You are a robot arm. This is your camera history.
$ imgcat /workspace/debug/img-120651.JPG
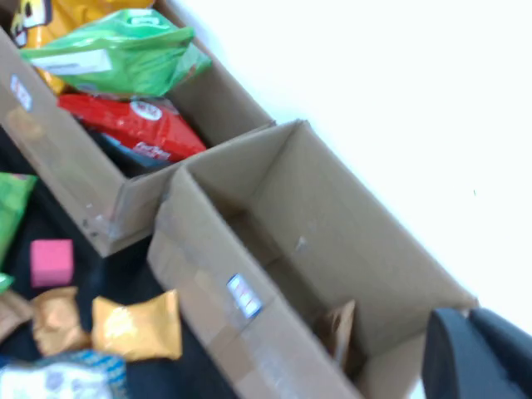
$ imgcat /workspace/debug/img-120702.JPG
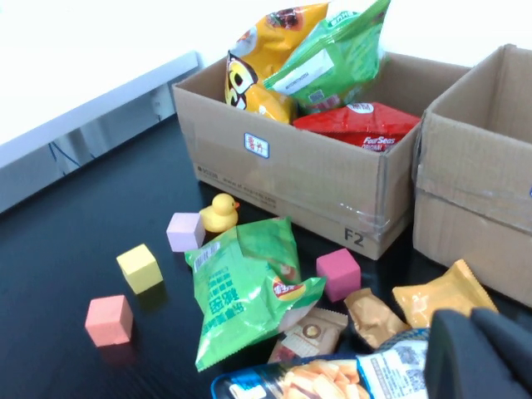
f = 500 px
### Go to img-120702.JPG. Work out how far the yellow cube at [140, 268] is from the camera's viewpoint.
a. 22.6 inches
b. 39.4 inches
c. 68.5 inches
a

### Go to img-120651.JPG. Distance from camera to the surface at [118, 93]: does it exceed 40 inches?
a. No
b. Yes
a

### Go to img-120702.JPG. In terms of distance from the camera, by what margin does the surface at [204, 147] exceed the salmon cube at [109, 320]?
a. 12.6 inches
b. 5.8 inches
b

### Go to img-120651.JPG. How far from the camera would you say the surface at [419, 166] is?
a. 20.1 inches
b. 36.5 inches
a

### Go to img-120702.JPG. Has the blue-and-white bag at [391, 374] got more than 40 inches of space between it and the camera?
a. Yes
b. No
b

